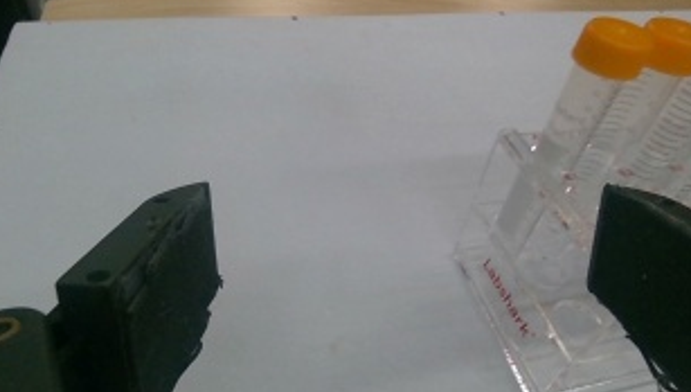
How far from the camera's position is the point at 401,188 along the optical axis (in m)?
0.268

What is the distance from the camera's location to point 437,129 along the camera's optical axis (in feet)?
1.028

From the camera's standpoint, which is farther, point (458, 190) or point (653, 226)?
point (458, 190)

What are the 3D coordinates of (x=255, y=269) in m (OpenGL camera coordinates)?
(-0.040, -0.033, -0.218)

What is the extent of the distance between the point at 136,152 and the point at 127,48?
0.380ft

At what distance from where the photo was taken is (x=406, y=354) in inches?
7.66

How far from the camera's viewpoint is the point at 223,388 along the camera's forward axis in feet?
0.580

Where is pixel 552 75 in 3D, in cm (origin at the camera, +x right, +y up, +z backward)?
(16.3, 9.5, -38.4)

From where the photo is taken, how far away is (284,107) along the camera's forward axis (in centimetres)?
31.2

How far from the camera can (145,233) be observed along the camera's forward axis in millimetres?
76

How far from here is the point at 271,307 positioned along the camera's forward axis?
204 millimetres

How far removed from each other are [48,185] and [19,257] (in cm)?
4.6

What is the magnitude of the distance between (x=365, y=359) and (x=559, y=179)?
100 mm

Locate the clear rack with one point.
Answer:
[552, 305]

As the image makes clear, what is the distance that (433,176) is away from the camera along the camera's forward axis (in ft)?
0.911

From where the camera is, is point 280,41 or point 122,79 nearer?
point 122,79

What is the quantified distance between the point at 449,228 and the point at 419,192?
2.8 cm

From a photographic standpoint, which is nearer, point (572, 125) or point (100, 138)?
point (572, 125)

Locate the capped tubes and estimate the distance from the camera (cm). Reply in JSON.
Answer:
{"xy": [665, 104], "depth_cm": 16.4}
